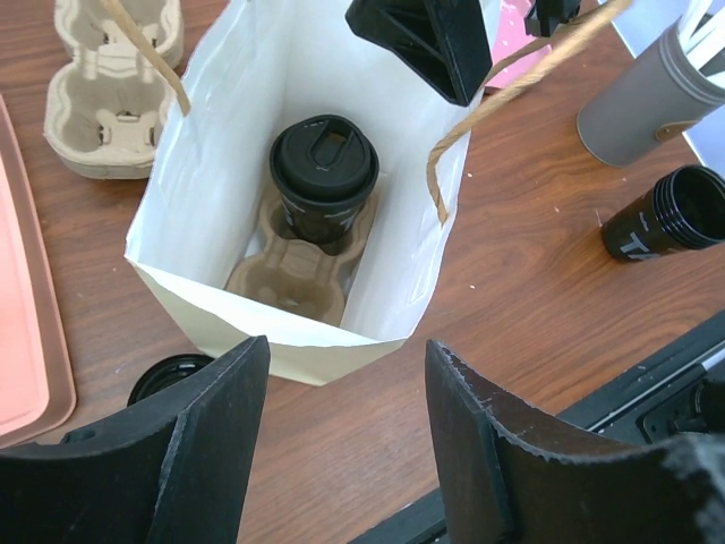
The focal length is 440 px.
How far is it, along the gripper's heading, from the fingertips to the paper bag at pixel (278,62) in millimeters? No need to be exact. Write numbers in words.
two hundred twenty-six millimetres
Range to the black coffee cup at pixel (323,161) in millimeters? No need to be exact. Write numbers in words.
three hundred forty-six millimetres
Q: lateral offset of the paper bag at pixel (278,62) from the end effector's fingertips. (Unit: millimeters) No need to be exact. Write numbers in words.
left fifty-two millimetres
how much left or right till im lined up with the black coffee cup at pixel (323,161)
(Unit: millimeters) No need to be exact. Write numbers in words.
left twenty-seven millimetres
